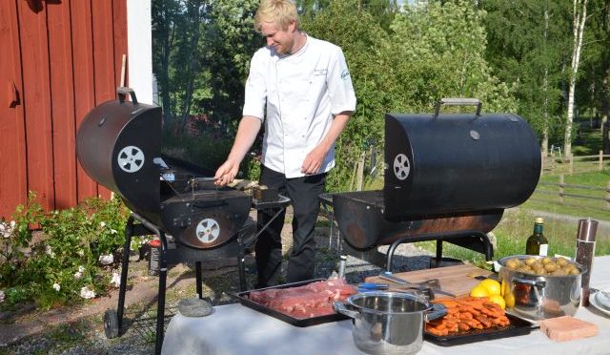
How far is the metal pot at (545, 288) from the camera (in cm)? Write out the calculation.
Edges: (498, 277), (582, 277)
Physical size ≈ 28.6 cm
Size in pixels = 582 − 498 = 84 px
Focal length ≈ 730 px
Depth = focal length × physical size / size in pixels = 730 × 28.6 / 84 = 248.5 cm
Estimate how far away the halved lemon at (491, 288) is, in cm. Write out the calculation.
Edges: (479, 284), (500, 284)
Physical size ≈ 7.9 cm
Size in pixels = 500 − 479 = 21 px
Depth = focal length × physical size / size in pixels = 730 × 7.9 / 21 = 274.6 cm
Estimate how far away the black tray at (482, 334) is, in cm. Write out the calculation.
Edges: (424, 339), (531, 322)
Physical size ≈ 33.4 cm
Size in pixels = √((531 − 424)² + (339 − 322)²) = 108 px
Depth = focal length × physical size / size in pixels = 730 × 33.4 / 108 = 225.8 cm
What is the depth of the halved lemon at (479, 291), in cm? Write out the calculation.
Edges: (469, 293), (489, 293)
Physical size ≈ 7.0 cm
Size in pixels = 489 − 469 = 20 px
Depth = focal length × physical size / size in pixels = 730 × 7.0 / 20 = 255.5 cm
